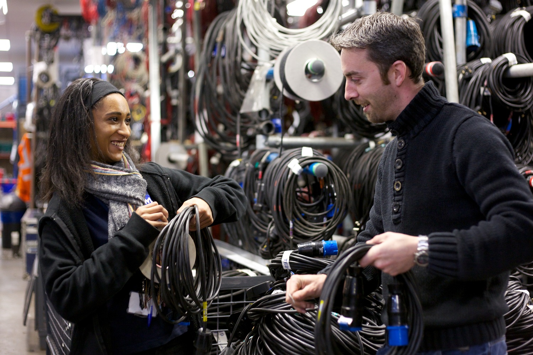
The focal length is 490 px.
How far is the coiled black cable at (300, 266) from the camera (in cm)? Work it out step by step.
Edge pixels: (270, 272), (333, 261)
True span ~ 22.1 cm
Span in the image = sqrt((333 - 270)**2 + (272 - 261)**2) = 64 px
Depth = focal length * true span / span in the image = 490 * 22.1 / 64 = 169.2 cm
